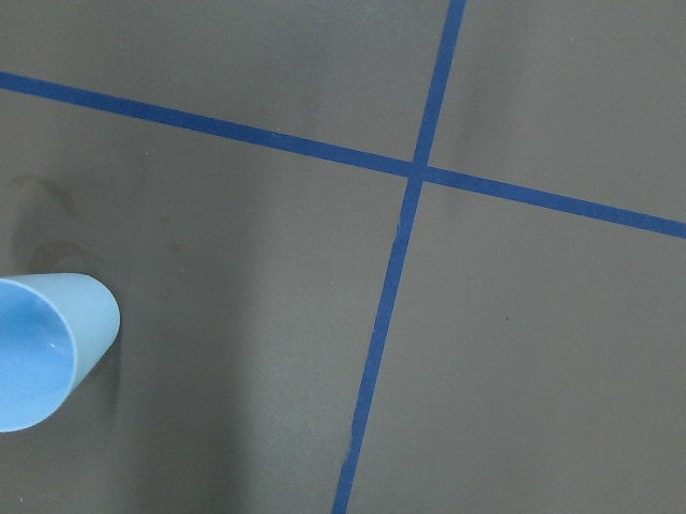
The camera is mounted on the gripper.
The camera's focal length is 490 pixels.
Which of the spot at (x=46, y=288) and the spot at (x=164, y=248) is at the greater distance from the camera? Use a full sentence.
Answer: Seen from the camera, of the spot at (x=46, y=288) and the spot at (x=164, y=248) the further one is the spot at (x=164, y=248).
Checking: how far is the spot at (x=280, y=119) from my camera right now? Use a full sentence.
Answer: The camera sees the spot at (x=280, y=119) at a depth of 12.2 in.
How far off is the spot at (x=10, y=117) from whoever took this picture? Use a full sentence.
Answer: The z-distance from the camera to the spot at (x=10, y=117) is 11.9 in.
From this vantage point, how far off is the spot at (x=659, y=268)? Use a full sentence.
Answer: The z-distance from the camera to the spot at (x=659, y=268) is 13.2 in.
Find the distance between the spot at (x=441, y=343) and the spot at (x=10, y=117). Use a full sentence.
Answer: Between the spot at (x=441, y=343) and the spot at (x=10, y=117), the distance is 12.1 in.
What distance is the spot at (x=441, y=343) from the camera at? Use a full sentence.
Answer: Looking through the camera, the spot at (x=441, y=343) is about 13.1 in away.
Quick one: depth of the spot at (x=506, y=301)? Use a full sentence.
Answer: Seen from the camera, the spot at (x=506, y=301) lies at a depth of 13.1 in.
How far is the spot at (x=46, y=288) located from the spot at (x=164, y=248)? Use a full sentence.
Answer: The estimated distance from the spot at (x=164, y=248) to the spot at (x=46, y=288) is 3.0 in.
